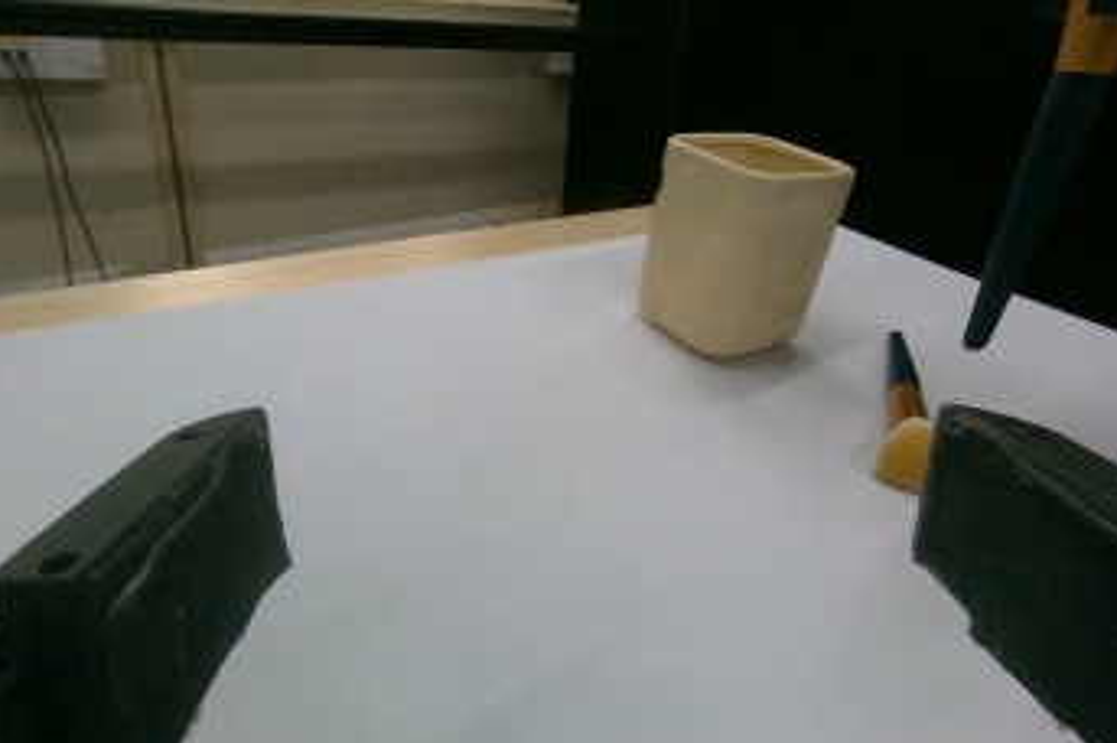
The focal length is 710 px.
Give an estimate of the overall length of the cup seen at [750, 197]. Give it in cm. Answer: roughly 13.4 centimeters
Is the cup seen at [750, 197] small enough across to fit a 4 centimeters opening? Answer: no
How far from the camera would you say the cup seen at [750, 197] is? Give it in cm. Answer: roughly 34.8 centimeters
